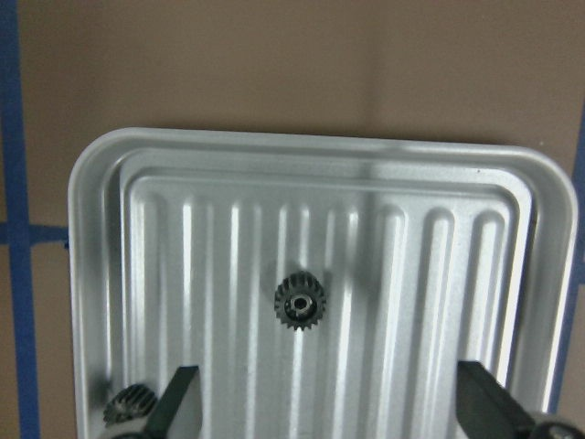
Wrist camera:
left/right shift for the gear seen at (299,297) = 1 cm left
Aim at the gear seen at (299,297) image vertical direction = Up
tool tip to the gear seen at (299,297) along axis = 2 cm
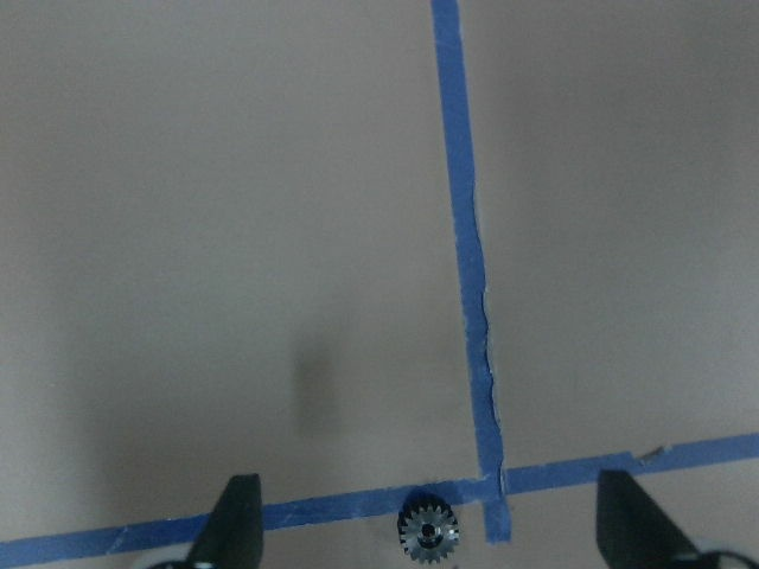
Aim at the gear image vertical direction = Down
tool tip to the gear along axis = 4 cm
